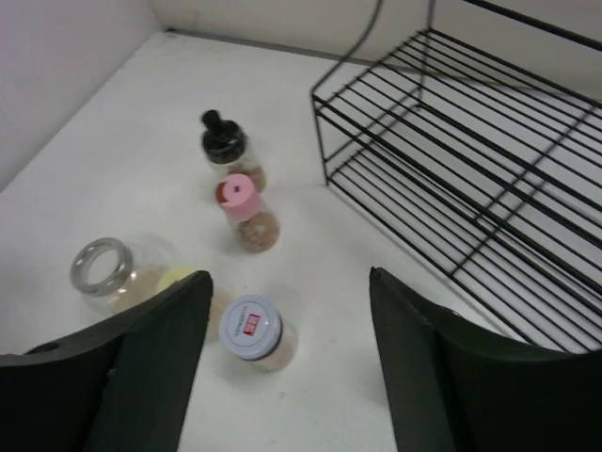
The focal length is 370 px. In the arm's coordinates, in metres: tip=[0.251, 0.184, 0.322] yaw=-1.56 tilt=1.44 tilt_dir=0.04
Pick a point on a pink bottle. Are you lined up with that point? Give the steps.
Pink bottle: at (256, 226)
Going straight down, the gripper lands at: (351, 393)
Offset right in the image ≈ -0.099 m
Offset up in the image ≈ 0.185 m
Image right, in the arm's axes = (cos(yaw), sin(yaw)) = (cos(-1.56), sin(-1.56)) = (0.011, -1.000)
Image up, in the arm's axes = (-sin(yaw), cos(yaw)) = (1.000, 0.011)
Move = offset right × image right + offset up × image up = -0.099 × (0.011, -1.000) + 0.185 × (1.000, 0.011) = (0.184, 0.101) m
Target = tip + move = (0.251, 0.184) + (0.184, 0.101) = (0.435, 0.285) m
Distance to move = √(0.184² + 0.101²) = 0.210 m
Lined up (within 0.02 m)? 0.210 ≥ 0.02, so no
